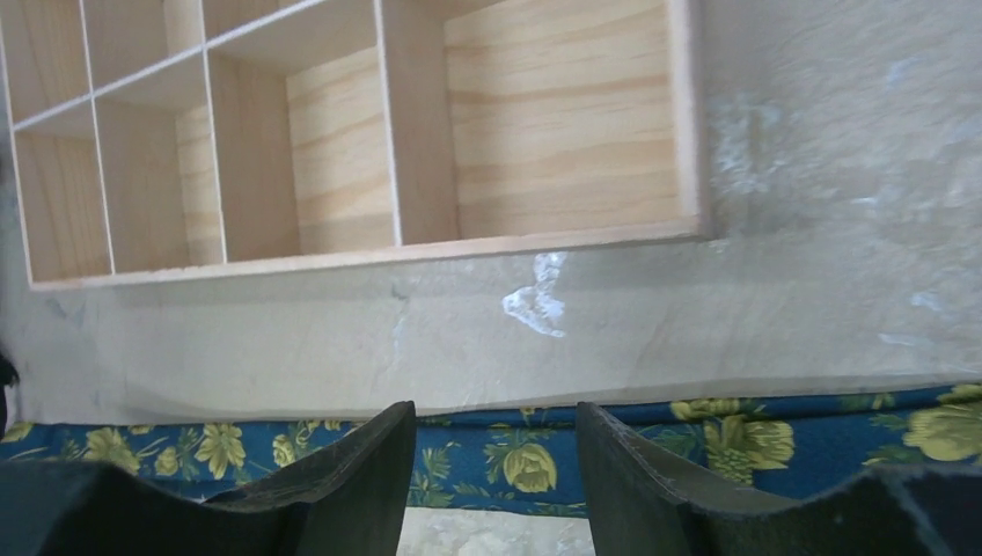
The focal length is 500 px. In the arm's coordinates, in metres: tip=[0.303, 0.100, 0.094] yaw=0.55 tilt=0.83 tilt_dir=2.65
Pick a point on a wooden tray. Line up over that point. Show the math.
Wooden tray: pixel (254, 136)
Where the gripper would land: (586, 359)
Offset right in the image ≈ -0.173 m
Offset up in the image ≈ 0.111 m
Image right, in the arm's axes = (cos(yaw), sin(yaw)) = (cos(0.55), sin(0.55)) = (0.853, 0.523)
Image up, in the arm's axes = (-sin(yaw), cos(yaw)) = (-0.523, 0.853)
Move = offset right × image right + offset up × image up = -0.173 × (0.853, 0.523) + 0.111 × (-0.523, 0.853) = (-0.206, 0.004) m
Goal = tip + move = (0.303, 0.100) + (-0.206, 0.004) = (0.097, 0.104) m
Length of the move = √((-0.206)² + 0.004²) = 0.206 m
Lined up to begin with (within 0.02 m)? 0.206 ≥ 0.02, so no
